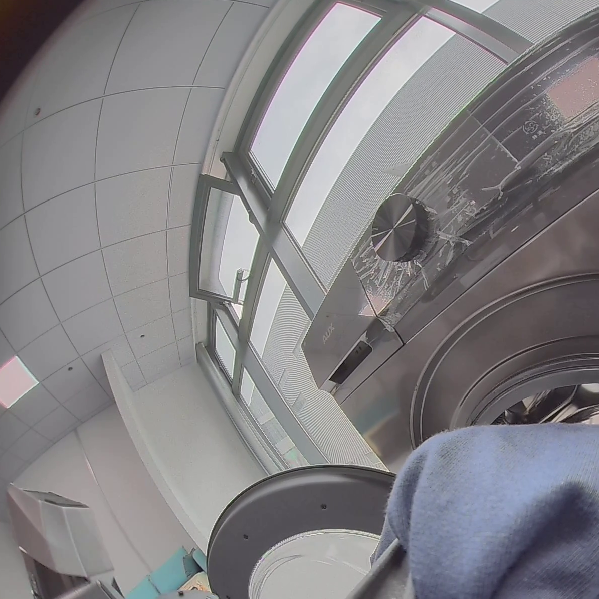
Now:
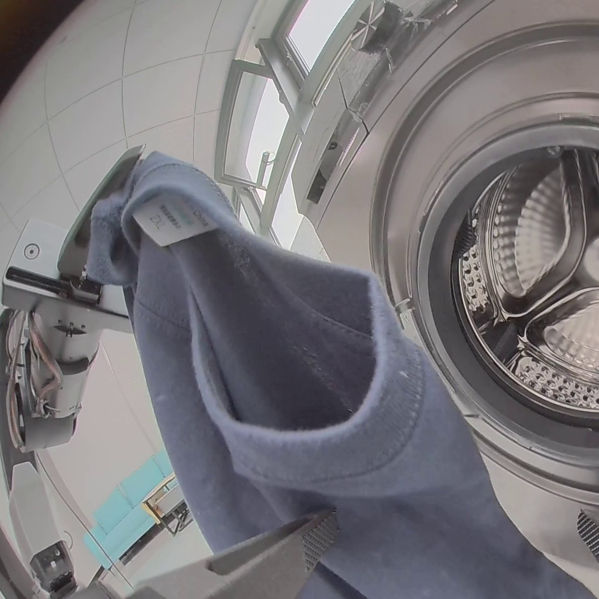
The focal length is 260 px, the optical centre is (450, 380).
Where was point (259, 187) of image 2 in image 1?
[235, 302]
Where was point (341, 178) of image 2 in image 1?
[372, 373]
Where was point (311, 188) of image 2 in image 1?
[335, 372]
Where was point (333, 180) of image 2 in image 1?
[362, 372]
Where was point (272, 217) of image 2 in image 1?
[250, 332]
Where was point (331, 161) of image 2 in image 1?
[360, 356]
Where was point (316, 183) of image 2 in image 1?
[340, 369]
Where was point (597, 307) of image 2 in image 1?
[596, 417]
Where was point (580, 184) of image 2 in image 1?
hidden
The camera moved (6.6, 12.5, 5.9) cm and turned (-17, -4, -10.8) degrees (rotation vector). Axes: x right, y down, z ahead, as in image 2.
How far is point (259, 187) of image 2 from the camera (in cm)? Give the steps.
In image 1: (235, 302)
Lens distortion: too large to triangulate
Depth: about 169.0 cm
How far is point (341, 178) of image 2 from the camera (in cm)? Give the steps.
In image 1: (372, 373)
Lens distortion: too large to triangulate
Depth: about 25.0 cm
